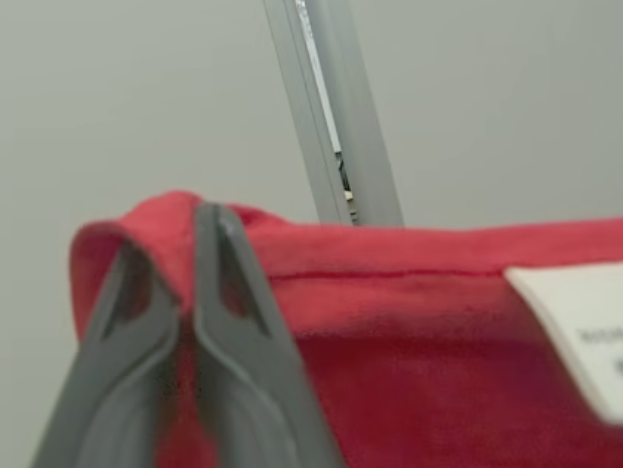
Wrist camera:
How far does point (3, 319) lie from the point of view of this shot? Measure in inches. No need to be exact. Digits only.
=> 21
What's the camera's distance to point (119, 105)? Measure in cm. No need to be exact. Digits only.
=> 57
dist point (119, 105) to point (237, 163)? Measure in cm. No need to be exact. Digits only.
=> 11
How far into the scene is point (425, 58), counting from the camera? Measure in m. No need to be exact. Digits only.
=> 0.65
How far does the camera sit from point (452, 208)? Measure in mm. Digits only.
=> 662
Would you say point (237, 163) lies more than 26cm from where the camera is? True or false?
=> True.
